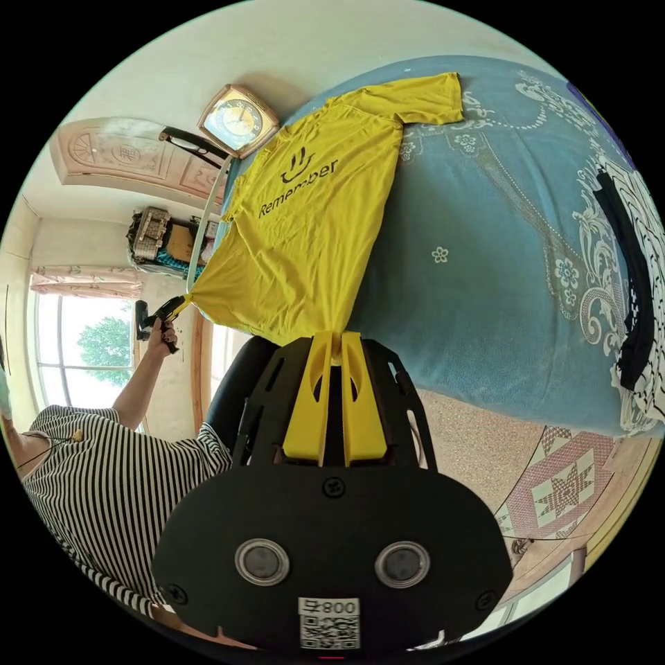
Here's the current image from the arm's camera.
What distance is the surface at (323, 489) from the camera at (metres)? 0.045 metres
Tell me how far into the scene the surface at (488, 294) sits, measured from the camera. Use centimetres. 17.0 centimetres
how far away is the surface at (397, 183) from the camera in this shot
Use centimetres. 24.4 centimetres
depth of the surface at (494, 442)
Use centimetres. 46.6 centimetres
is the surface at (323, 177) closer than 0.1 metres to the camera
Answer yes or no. no
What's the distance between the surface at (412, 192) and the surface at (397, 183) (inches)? 1.5 inches
